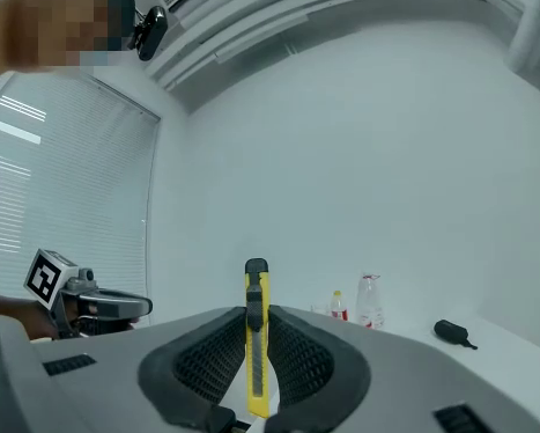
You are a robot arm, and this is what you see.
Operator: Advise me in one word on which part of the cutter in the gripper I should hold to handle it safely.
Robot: Handle
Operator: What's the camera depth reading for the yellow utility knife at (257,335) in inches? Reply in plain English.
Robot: The yellow utility knife at (257,335) sits 3.9 inches from the camera.
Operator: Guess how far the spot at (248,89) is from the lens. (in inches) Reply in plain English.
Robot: In camera coordinates, the spot at (248,89) has a depth of 49.4 inches.
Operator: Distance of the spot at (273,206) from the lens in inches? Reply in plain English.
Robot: The camera sees the spot at (273,206) at a depth of 37.7 inches.
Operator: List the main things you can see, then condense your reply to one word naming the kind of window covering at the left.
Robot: Blinds
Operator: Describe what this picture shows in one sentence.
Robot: A gripper with dark textured fingers holds a yellow and black utility knife upright in a white room, with bottles and a dark object on a white surface behind it and another device with a square black-and-white marker at the left.
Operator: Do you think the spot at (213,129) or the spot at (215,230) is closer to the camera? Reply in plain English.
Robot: Of the spot at (213,129) and the spot at (215,230), the shallower in depth is the spot at (215,230).
